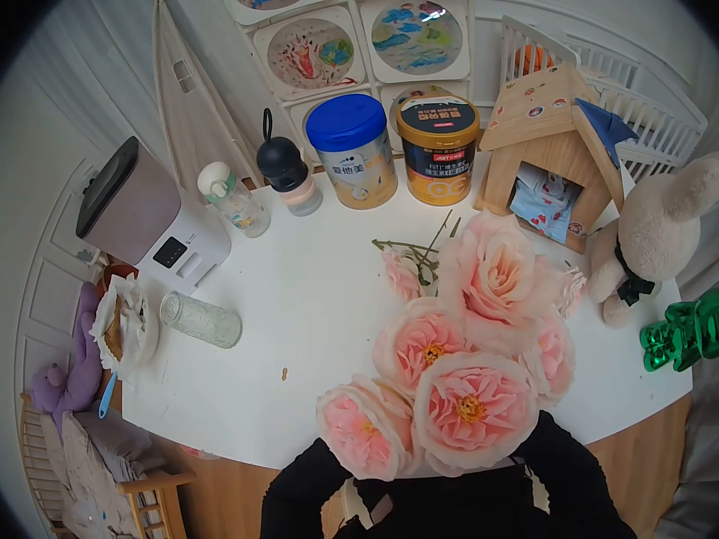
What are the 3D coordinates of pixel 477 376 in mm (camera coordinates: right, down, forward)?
(73, 66, 152)

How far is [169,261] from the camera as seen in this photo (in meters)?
0.45

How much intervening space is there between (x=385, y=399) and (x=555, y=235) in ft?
1.28

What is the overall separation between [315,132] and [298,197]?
0.493 feet

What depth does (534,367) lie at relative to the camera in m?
0.13

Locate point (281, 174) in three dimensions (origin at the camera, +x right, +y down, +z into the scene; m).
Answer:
(-0.137, -0.169, 0.452)

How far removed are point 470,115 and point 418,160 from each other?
0.383ft

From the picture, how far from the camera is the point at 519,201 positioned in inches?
15.13

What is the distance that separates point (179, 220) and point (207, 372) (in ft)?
0.97

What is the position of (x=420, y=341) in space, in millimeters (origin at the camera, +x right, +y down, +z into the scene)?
(47, 56, 204)

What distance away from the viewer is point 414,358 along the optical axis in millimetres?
191

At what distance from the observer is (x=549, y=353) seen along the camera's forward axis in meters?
0.16

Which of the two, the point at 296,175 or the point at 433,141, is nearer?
the point at 433,141

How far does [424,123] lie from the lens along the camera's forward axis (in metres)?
0.35

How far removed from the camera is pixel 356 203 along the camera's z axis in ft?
1.69

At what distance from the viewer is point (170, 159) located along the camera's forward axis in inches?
49.47

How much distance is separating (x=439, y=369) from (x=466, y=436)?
0.164 feet

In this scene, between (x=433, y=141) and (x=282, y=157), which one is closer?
(x=433, y=141)

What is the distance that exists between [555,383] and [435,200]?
39.1 centimetres

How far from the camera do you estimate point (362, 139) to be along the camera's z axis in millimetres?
374
